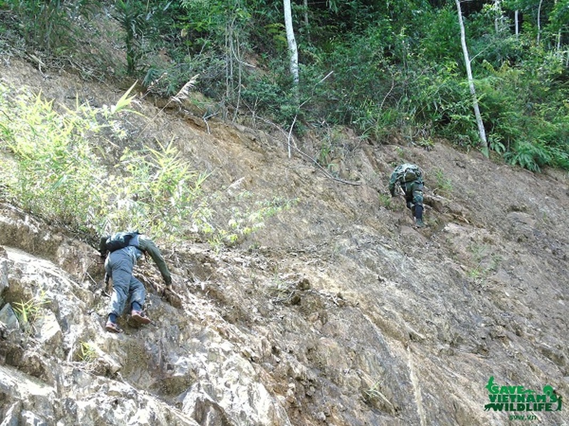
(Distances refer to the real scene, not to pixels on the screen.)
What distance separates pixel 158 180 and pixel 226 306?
1520mm

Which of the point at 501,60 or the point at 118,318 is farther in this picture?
the point at 501,60

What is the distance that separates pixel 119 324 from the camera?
448 centimetres

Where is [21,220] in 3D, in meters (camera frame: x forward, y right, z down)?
(4.81, -2.35, 0.06)

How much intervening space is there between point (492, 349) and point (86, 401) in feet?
19.0

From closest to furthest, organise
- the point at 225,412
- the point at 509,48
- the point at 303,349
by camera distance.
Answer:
1. the point at 225,412
2. the point at 303,349
3. the point at 509,48

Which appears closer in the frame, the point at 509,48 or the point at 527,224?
the point at 527,224

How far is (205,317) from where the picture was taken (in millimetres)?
5211

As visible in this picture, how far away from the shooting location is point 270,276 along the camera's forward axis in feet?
23.1

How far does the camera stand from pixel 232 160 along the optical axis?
963cm

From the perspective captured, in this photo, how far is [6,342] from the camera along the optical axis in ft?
11.5

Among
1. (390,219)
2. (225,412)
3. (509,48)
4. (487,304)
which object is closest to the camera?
(225,412)

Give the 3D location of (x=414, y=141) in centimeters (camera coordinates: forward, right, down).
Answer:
(1316, 316, -173)

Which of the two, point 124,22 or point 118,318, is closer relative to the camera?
point 118,318

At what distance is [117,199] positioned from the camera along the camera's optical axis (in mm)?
5316

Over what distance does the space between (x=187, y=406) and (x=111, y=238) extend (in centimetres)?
162

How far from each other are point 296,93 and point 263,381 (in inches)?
312

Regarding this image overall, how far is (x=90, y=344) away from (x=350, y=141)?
8.69 m

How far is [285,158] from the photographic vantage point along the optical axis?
10539 millimetres

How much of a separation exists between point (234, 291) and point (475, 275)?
5.06 metres

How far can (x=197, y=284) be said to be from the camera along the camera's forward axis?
5828 millimetres

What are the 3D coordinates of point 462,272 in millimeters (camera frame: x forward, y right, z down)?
(9203, 3027, 1014)

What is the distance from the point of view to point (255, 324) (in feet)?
18.9
